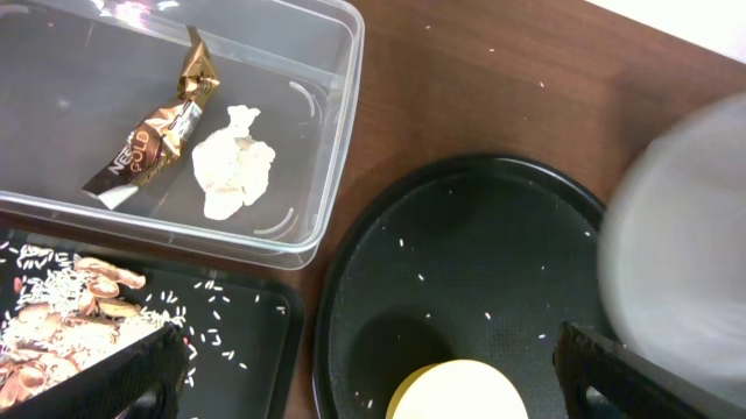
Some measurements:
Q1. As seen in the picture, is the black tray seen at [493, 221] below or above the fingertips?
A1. In the picture, the black tray seen at [493, 221] is above the fingertips.

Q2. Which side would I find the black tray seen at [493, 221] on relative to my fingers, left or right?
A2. Right, I think.

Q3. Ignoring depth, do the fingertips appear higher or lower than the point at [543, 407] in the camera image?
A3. The fingertips are higher in the camera image.

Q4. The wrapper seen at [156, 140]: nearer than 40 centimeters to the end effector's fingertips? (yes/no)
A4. Yes.

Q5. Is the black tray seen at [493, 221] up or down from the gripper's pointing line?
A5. Move down.

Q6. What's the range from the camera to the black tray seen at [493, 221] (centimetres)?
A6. About 38.5 centimeters.

